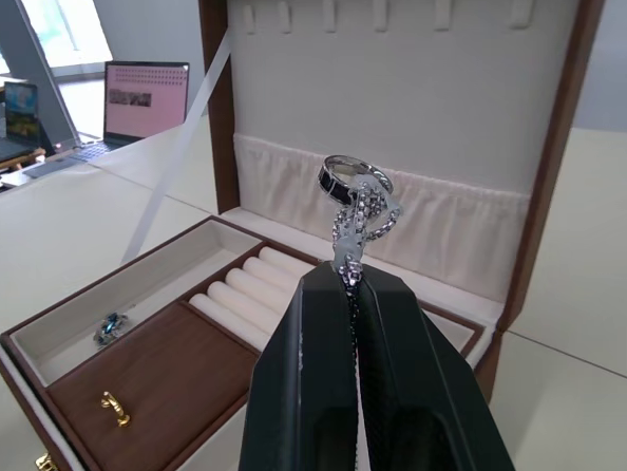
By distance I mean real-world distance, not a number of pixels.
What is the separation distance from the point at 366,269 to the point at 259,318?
0.137 meters

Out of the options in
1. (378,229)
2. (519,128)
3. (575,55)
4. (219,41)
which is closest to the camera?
(378,229)

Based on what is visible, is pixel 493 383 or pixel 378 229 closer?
pixel 378 229

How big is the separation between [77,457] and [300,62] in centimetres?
23.4

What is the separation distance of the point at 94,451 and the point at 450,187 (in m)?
0.200

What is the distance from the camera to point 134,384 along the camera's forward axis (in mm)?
184

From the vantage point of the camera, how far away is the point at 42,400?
188 millimetres

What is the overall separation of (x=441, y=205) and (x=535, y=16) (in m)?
0.094

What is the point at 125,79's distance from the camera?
44.42 inches

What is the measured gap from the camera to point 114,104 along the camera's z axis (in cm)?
116.8

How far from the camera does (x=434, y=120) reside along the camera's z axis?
0.211 meters

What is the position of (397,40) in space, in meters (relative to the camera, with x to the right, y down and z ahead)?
(0.043, -0.100, 0.210)

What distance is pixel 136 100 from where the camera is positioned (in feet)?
3.688

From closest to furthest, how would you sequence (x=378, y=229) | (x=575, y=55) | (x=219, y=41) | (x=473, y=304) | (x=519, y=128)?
(x=378, y=229) < (x=575, y=55) < (x=519, y=128) < (x=473, y=304) < (x=219, y=41)

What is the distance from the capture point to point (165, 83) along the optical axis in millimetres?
1064

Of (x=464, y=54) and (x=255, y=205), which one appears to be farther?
(x=255, y=205)

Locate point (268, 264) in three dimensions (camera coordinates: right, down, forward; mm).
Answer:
(-28, 18, 258)

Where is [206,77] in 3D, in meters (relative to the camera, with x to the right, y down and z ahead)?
(-0.076, -0.111, 0.288)

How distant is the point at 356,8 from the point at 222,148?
0.476 ft

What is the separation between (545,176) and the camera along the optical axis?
0.575 feet

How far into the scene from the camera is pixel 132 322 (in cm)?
26.6

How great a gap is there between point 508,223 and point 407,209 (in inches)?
2.18

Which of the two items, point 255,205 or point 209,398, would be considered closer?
point 209,398
